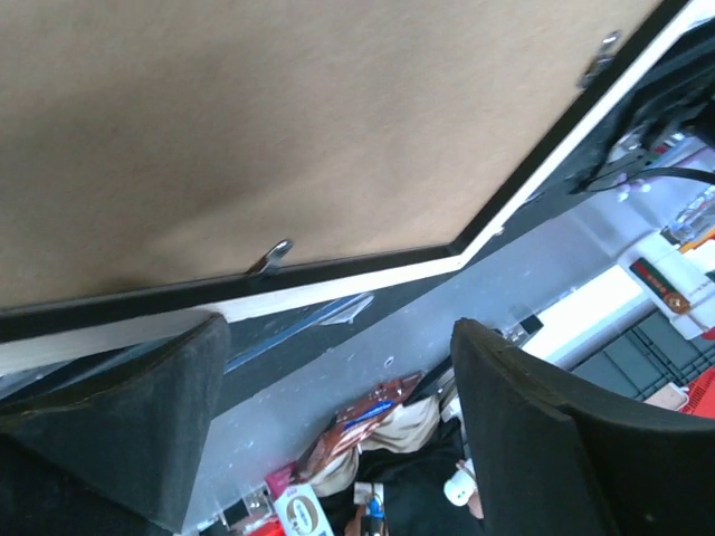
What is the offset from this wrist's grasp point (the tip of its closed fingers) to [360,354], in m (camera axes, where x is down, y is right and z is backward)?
(0.046, 0.006, -0.202)

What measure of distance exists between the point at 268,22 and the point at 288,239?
0.076 meters

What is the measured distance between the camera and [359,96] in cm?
11.9

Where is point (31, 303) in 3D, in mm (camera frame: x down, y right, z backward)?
(8, -85, -112)

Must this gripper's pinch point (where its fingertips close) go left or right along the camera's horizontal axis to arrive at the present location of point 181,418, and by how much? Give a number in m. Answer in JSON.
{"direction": "left", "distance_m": 0.039}

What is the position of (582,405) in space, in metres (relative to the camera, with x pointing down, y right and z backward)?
(0.022, 0.038, -0.073)

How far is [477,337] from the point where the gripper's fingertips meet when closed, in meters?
0.048

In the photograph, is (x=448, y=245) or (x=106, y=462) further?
(x=448, y=245)

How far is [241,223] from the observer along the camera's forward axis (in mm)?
133

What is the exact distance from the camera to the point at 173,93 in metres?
0.091

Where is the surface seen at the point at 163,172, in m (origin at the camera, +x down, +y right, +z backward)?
(-0.024, -0.046, -0.103)

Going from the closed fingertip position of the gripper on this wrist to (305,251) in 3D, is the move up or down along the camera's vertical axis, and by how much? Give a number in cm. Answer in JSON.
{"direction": "up", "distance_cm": 2.7}

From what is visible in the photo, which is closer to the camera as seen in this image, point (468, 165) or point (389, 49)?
point (389, 49)

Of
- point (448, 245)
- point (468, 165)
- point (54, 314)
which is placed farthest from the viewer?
point (448, 245)

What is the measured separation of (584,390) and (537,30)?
0.366ft

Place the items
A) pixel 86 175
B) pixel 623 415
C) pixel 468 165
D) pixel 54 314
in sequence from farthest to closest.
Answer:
pixel 468 165, pixel 54 314, pixel 86 175, pixel 623 415

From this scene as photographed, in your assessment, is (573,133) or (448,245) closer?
(573,133)

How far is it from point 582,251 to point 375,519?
0.593 metres

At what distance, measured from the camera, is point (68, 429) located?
0.222 ft

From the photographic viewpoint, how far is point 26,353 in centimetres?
11.2

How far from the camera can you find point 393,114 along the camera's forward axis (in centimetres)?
13.2

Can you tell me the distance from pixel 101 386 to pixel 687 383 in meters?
2.504

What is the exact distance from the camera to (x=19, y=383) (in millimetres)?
146

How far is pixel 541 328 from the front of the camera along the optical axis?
27.99 inches

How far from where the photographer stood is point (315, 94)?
11.1 centimetres

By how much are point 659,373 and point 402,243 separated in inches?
91.21

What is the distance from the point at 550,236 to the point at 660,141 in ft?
0.379
